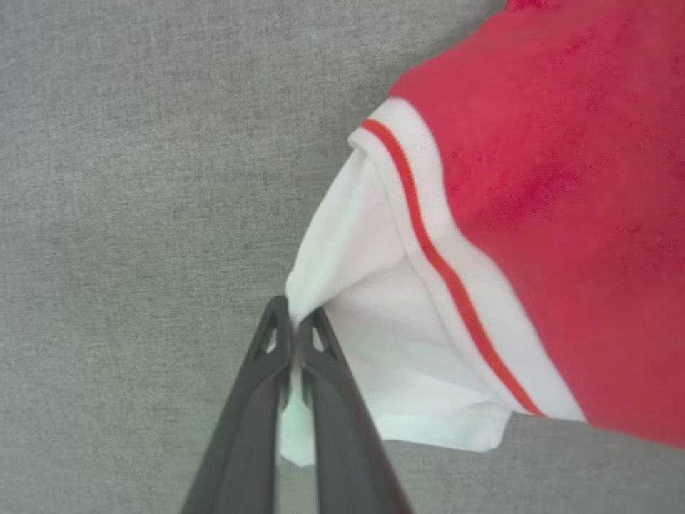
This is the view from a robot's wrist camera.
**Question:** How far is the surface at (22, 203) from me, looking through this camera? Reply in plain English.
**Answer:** From the lens, the surface at (22, 203) is about 155 millimetres away.

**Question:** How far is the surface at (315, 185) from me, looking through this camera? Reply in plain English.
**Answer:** From the lens, the surface at (315, 185) is about 146 millimetres away.

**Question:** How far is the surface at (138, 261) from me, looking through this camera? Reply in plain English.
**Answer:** From the lens, the surface at (138, 261) is about 154 millimetres away.

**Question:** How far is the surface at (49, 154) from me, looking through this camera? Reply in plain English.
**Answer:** From the lens, the surface at (49, 154) is about 152 millimetres away.

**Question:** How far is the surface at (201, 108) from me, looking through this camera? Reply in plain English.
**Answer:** From the lens, the surface at (201, 108) is about 147 millimetres away.

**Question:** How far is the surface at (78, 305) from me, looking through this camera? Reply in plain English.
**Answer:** From the lens, the surface at (78, 305) is about 159 millimetres away.

